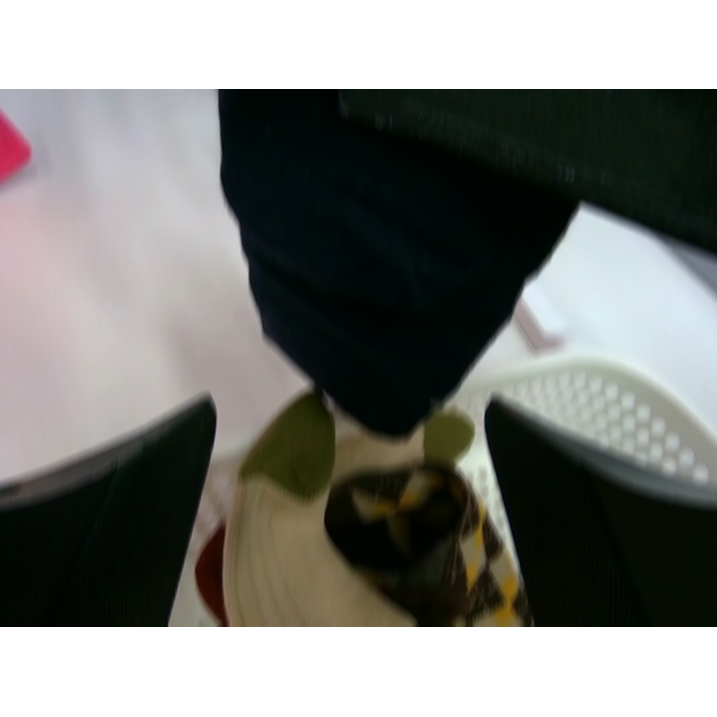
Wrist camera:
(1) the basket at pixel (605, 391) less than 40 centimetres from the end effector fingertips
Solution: Yes.
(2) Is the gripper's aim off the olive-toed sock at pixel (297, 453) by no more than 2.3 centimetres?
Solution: No.
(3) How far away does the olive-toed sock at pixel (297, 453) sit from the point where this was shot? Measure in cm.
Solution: 17.8 centimetres.
